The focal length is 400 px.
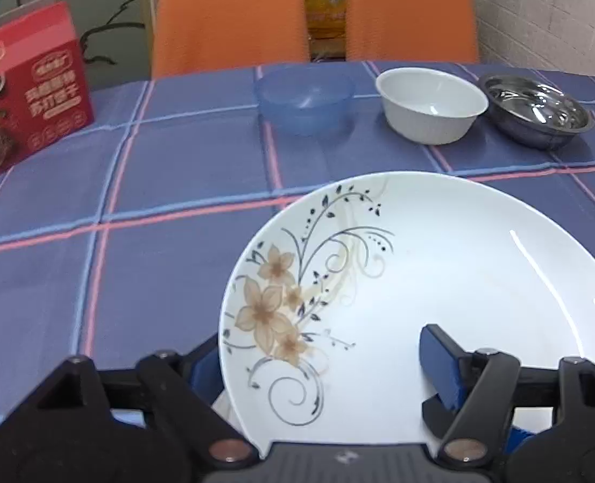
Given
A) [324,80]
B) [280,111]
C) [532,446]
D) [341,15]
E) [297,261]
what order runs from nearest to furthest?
1. [532,446]
2. [297,261]
3. [280,111]
4. [324,80]
5. [341,15]

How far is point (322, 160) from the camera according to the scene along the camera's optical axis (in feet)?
1.18

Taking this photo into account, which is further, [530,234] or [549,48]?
[549,48]

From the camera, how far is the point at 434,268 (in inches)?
6.82

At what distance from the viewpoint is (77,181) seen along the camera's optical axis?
0.35 m

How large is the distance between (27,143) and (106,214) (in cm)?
18.4

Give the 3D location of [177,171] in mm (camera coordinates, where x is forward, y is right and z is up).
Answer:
(352, -110, 62)

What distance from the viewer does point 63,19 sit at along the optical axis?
0.34 m

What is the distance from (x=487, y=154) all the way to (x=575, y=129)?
10.4cm

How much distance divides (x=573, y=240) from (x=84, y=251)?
32.4 centimetres

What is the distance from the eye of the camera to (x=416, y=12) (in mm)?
869

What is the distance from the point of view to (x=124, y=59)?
1.32 metres

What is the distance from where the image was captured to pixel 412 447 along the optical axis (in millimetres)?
59

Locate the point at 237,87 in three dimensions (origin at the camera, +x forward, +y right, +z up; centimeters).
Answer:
(46.8, -7.8, 18.8)

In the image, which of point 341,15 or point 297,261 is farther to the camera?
point 341,15

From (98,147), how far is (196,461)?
404 millimetres

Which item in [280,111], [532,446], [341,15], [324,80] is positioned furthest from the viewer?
[341,15]

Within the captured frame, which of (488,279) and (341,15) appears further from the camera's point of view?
(341,15)

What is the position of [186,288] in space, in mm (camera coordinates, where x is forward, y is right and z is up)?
(261, -75, -31)

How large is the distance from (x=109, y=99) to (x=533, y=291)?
52.0cm

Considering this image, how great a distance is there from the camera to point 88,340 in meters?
0.23

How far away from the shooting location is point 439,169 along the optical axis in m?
0.35

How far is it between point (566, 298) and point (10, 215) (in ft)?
1.44
